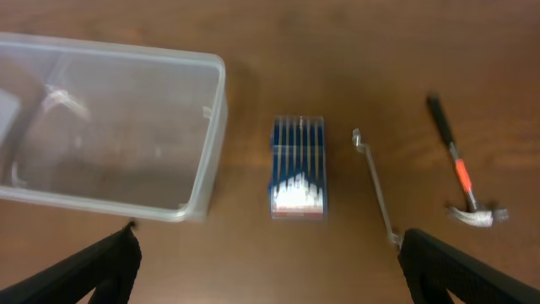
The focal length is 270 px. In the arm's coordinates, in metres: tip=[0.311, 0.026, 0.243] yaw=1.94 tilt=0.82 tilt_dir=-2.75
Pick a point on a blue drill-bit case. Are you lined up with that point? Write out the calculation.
Blue drill-bit case: at (297, 188)
Going straight down, the gripper lands at: (273, 259)
Offset right in the image ≈ 0.030 m
Offset up in the image ≈ 0.086 m
Image right, in the arm's axes = (cos(yaw), sin(yaw)) = (cos(1.94), sin(1.94)) = (-0.361, 0.933)
Image up, in the arm's axes = (-sin(yaw), cos(yaw)) = (-0.933, -0.361)
Move = offset right × image right + offset up × image up = 0.030 × (-0.361, 0.933) + 0.086 × (-0.933, -0.361) = (-0.091, -0.003) m
Goal = tip + move = (0.311, 0.026) + (-0.091, -0.003) = (0.220, 0.023) m
Distance to move = √((-0.091)² + (-0.003)²) = 0.091 m
Lined up (within 0.02 m)? 0.091 ≥ 0.02, so no
